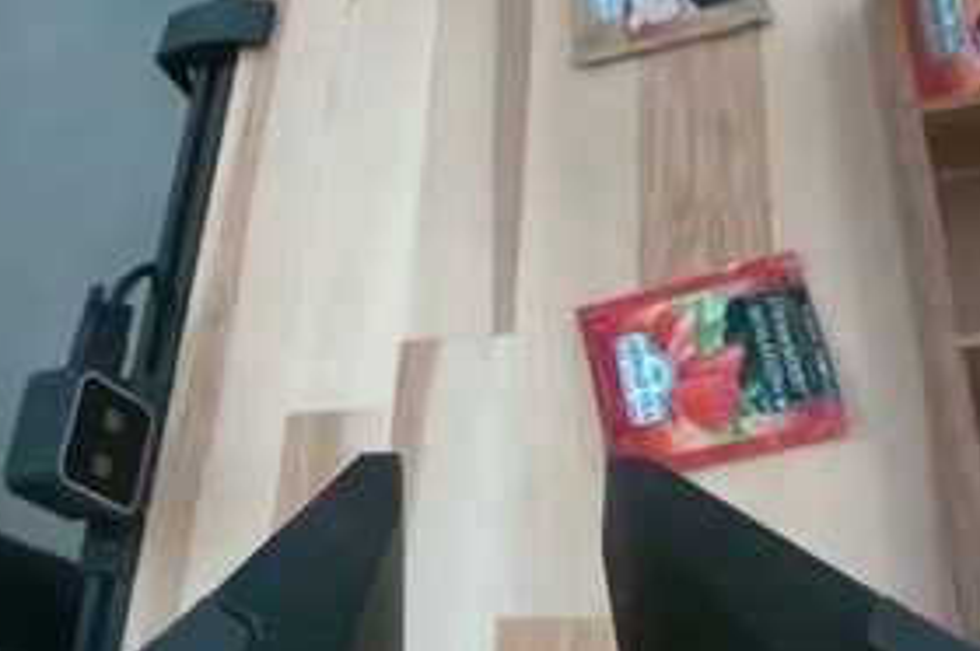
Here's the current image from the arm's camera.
Could you tell me whether the red sachet located at (708, 348) would fit into a gap 0.03 metres wide? Yes or no?
Answer: no
How far away from the viewer does the red sachet located at (708, 348) sit? Round it. Answer in a sentence.
Answer: I'd estimate 0.37 metres.
